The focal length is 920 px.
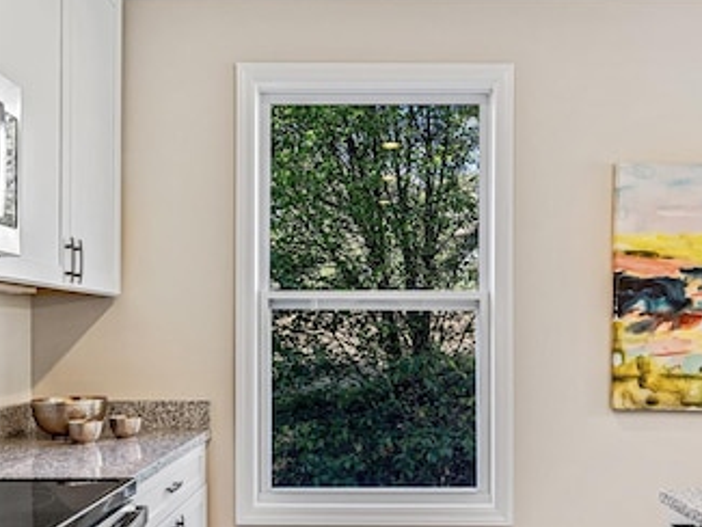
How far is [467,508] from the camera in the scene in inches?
131

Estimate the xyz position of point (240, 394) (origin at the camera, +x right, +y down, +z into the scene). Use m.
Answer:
(-0.40, 0.47, 3.29)

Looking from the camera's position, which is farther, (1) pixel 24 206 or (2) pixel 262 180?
(2) pixel 262 180

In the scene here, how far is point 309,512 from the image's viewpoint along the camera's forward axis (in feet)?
10.8

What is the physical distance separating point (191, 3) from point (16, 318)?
51.2 inches

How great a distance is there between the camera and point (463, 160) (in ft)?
11.5

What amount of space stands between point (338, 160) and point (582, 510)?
1.56 m

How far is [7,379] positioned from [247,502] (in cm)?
96

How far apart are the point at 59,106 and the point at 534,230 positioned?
1.71 metres

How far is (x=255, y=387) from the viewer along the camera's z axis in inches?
130

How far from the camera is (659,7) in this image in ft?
11.5

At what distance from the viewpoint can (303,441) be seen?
3.41 meters

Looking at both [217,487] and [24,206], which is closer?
[24,206]

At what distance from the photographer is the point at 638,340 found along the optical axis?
3.36 m

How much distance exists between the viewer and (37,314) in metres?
3.30

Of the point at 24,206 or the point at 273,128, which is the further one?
the point at 273,128

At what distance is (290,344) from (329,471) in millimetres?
502

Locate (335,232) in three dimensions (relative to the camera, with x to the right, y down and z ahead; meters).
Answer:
(-0.06, -0.11, 3.48)

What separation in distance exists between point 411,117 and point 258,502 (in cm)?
153

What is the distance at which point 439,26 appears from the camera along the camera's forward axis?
346 cm

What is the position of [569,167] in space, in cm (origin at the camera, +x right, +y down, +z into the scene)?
(78, -34, 343)
